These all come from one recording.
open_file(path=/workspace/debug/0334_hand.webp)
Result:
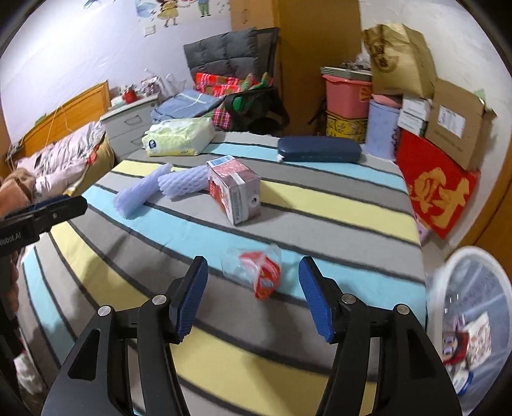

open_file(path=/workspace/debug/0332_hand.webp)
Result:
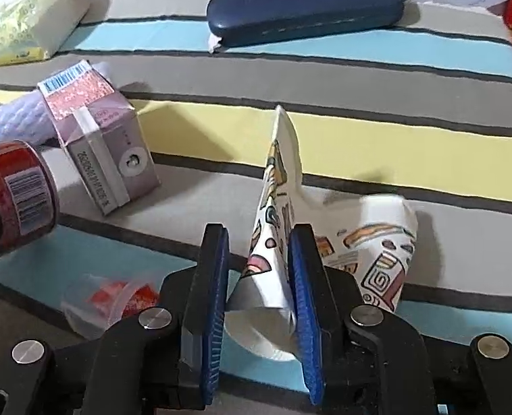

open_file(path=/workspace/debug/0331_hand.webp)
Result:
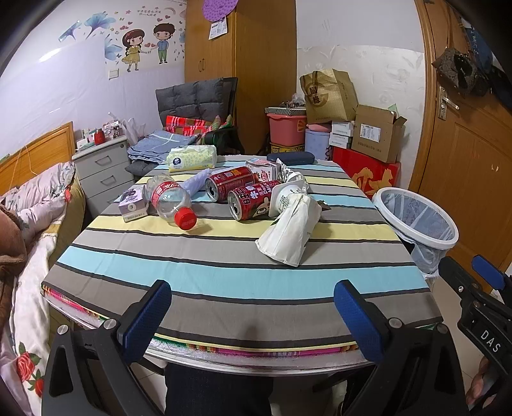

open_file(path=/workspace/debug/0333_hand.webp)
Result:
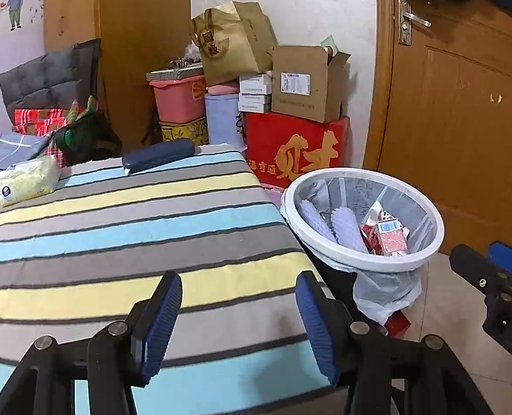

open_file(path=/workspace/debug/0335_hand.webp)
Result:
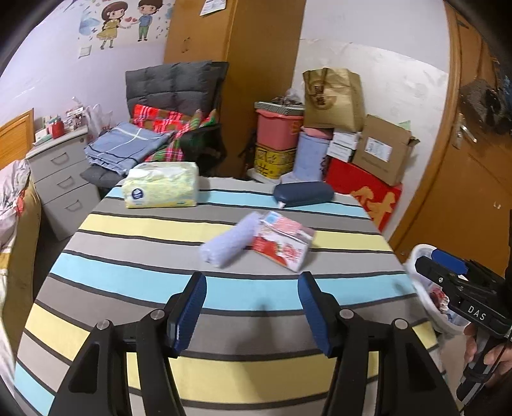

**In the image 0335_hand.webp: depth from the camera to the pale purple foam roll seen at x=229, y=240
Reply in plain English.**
The z-distance from the camera to the pale purple foam roll seen at x=229, y=240 is 24.3 cm.

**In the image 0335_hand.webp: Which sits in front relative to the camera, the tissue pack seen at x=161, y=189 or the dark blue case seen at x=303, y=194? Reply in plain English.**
Checking the tissue pack seen at x=161, y=189 against the dark blue case seen at x=303, y=194, the one with less depth is the tissue pack.

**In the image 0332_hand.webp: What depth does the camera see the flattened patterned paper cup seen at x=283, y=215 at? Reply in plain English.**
The camera sees the flattened patterned paper cup seen at x=283, y=215 at a depth of 13.7 cm.

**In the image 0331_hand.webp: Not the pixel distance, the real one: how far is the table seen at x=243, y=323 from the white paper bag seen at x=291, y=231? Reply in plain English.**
The real-world distance between the table seen at x=243, y=323 and the white paper bag seen at x=291, y=231 is approximately 11.1 cm.

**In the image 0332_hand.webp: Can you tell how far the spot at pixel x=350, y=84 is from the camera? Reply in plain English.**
Measured from the camera, the spot at pixel x=350, y=84 is 23.9 cm away.

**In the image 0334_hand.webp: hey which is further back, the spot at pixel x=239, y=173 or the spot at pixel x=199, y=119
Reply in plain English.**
Between the spot at pixel x=239, y=173 and the spot at pixel x=199, y=119, the object deeper in the scene is the spot at pixel x=199, y=119.

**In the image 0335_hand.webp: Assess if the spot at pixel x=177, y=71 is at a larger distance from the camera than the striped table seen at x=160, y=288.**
yep

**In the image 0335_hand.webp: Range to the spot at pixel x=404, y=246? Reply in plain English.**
The distance between the camera and the spot at pixel x=404, y=246 comes out to 86.6 cm.

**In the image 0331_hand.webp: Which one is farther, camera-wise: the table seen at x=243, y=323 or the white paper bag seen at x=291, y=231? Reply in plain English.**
From the camera's viewpoint, the farther of the table seen at x=243, y=323 and the white paper bag seen at x=291, y=231 is the white paper bag.

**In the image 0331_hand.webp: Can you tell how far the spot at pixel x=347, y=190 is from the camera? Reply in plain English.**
Looking through the camera, the spot at pixel x=347, y=190 is about 41.0 cm away.

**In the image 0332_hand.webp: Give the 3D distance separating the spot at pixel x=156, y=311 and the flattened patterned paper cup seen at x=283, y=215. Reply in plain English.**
Taking depth into account, the spot at pixel x=156, y=311 and the flattened patterned paper cup seen at x=283, y=215 are 6.4 cm apart.

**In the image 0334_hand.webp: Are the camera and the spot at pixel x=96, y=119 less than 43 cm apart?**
nope

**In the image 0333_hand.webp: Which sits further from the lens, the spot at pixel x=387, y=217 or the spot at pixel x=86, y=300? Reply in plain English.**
Of the spot at pixel x=86, y=300 and the spot at pixel x=387, y=217, the one sitting further away is the spot at pixel x=387, y=217.

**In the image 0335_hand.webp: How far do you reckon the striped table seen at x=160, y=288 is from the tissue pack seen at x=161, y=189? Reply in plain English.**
The striped table seen at x=160, y=288 and the tissue pack seen at x=161, y=189 are 16.7 cm apart.

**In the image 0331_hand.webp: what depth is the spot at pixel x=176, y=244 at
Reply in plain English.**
The spot at pixel x=176, y=244 sits 25.9 cm from the camera.

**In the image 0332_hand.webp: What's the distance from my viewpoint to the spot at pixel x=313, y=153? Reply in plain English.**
The depth of the spot at pixel x=313, y=153 is 20.9 cm.

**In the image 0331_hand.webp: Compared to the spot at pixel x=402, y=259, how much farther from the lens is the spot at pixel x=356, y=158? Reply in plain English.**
The offset in depth of the spot at pixel x=356, y=158 relative to the spot at pixel x=402, y=259 is 68.8 cm.

